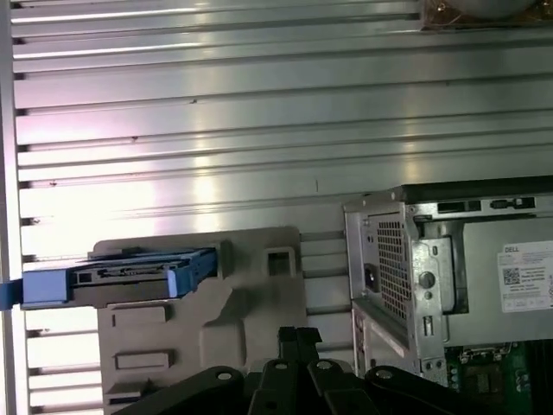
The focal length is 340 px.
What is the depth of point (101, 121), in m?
0.375
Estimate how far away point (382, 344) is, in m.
0.266
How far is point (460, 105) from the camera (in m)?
0.383
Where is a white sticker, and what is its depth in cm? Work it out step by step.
Position in the image: (524, 264)
Opposite edges: (524, 243), (529, 311)
Size in pixels = √((529 - 524)² + (311 - 243)²) = 68 px
Actual size ≈ 4.3 cm
Depth = focal length · actual size / size in pixels = 340 · 4.3 / 68 = 21.5 cm
